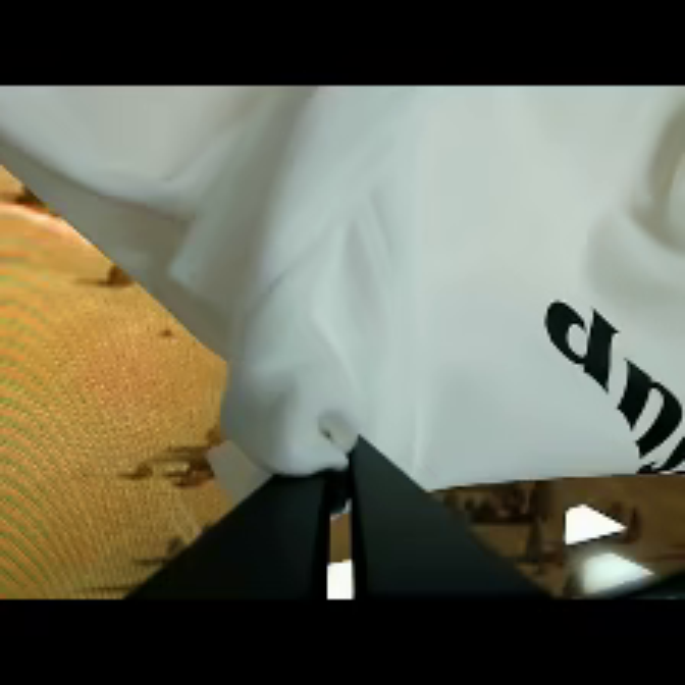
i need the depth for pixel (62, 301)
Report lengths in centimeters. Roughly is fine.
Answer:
23 cm.
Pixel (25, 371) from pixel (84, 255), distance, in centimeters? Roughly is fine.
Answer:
4 cm.
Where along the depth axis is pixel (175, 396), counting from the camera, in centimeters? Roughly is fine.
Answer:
25 cm.
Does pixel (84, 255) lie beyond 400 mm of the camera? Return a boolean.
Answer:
False
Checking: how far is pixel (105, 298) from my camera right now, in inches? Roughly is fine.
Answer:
9 in.
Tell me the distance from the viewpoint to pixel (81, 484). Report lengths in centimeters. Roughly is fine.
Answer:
24 cm.
